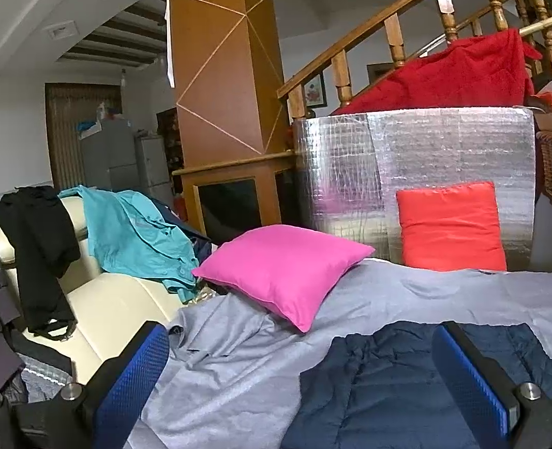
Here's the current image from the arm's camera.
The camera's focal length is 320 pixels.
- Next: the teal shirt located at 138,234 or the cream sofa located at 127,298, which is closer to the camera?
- I'd say the cream sofa.
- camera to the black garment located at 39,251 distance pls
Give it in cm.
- It's about 58.7 cm away.
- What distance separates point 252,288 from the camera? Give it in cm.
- The camera is 79.7 cm from point 252,288.
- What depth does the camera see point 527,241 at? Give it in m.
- It's roughly 0.995 m from the lens.
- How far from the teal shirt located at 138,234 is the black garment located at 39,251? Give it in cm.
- It comes to 37.3 cm.
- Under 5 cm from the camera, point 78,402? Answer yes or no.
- no
